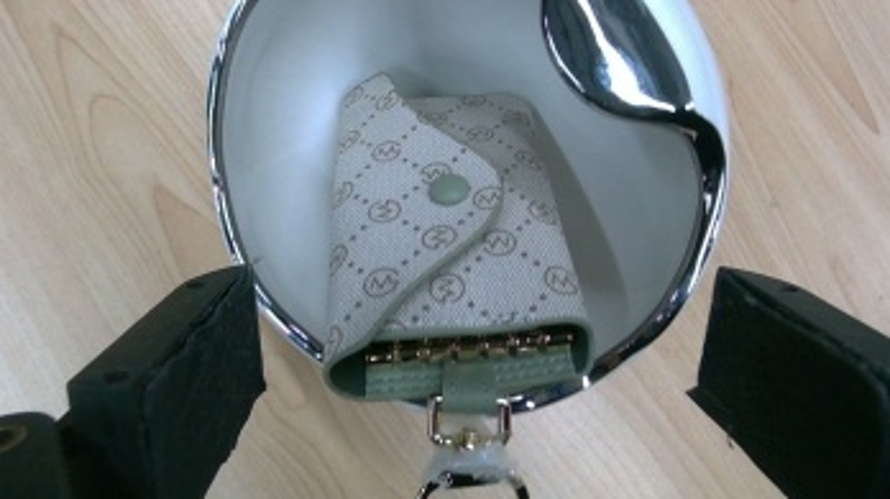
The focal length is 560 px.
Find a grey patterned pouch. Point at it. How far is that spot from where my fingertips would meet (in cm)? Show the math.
Where the fingertips would meet: at (475, 290), depth ≈ 11.2 cm
Grey patterned pouch: at (461, 326), depth ≈ 12.5 cm
Ahead = object depth − fingertip depth = 12.5 − 11.2 = 1.3 cm
Right of the fingertips ≈ -0.2 cm
Down from the fingertips ≈ 0.9 cm
Straight-line distance = √(ahead² + right² + down²) = √(1.3² + (-0.2)² + 0.9²) = 1.6 cm
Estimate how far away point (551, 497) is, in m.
0.22
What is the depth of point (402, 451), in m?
0.21
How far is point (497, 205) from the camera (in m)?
0.14
